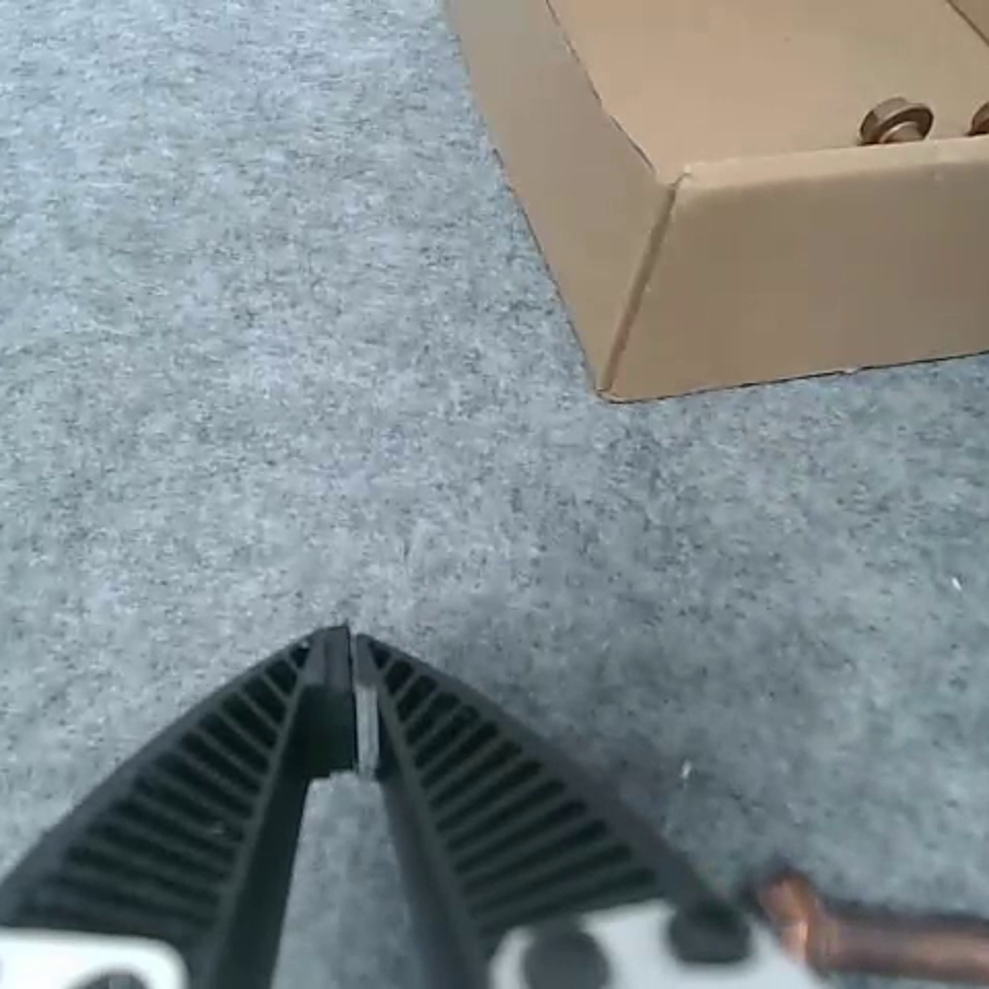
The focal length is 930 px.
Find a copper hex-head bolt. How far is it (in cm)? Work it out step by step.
Pixel: (899, 122)
Edges: (864, 120), (932, 120)
Size in pixels = 932 - 864 = 68 px
Physical size ~ 2.0 cm
Distance from the camera = focal length * physical size / size in pixels = 930 * 2.0 / 68 = 27.4 cm
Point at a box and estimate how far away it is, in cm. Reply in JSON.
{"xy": [730, 246], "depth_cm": 19.3}
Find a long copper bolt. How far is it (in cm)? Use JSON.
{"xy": [835, 938], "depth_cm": 15.8}
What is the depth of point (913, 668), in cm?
19.8
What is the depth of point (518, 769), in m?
0.097
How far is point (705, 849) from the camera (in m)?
0.176
